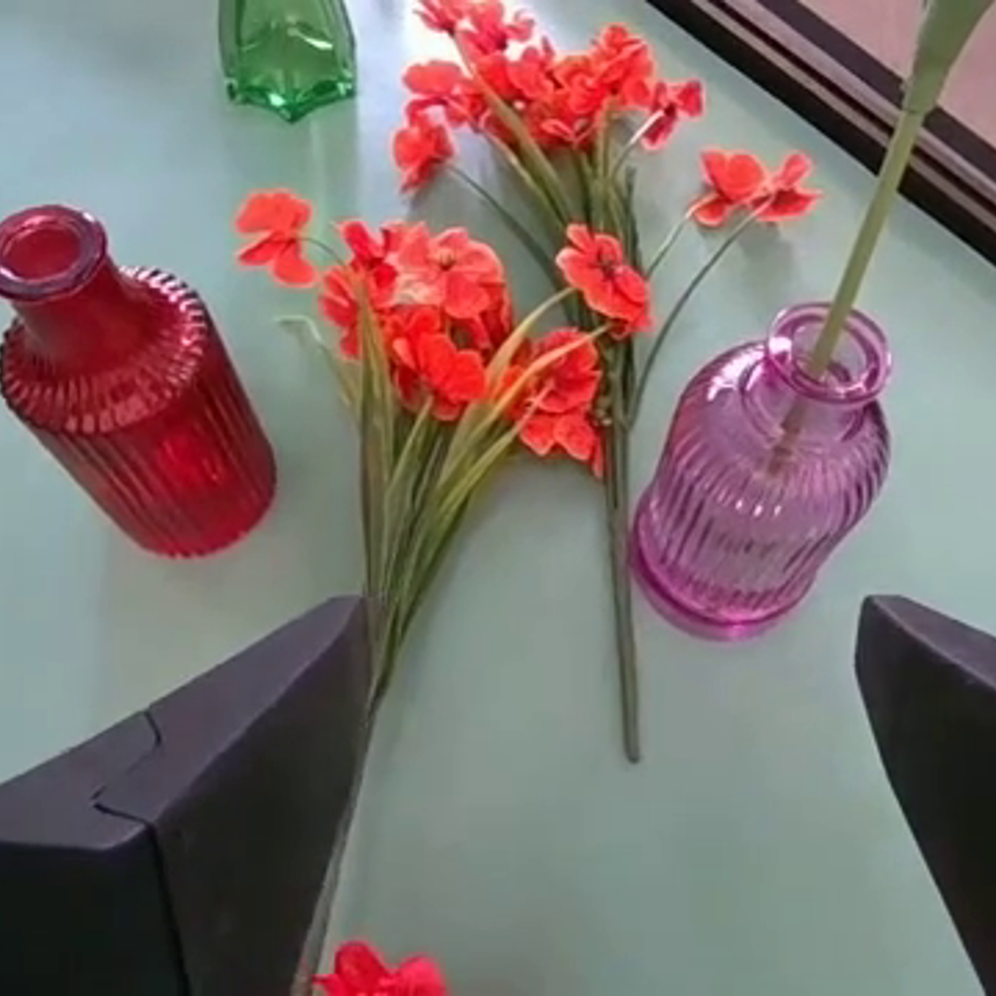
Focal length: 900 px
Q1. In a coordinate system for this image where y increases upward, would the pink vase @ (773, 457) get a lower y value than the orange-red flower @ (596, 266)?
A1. Yes

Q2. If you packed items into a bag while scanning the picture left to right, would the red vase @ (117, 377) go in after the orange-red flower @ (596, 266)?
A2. No

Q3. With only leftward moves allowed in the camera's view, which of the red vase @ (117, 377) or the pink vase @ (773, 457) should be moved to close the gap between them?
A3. The pink vase

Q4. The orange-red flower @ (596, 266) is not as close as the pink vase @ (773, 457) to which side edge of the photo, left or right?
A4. Right

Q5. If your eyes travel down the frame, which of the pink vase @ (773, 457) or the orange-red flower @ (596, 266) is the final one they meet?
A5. The pink vase

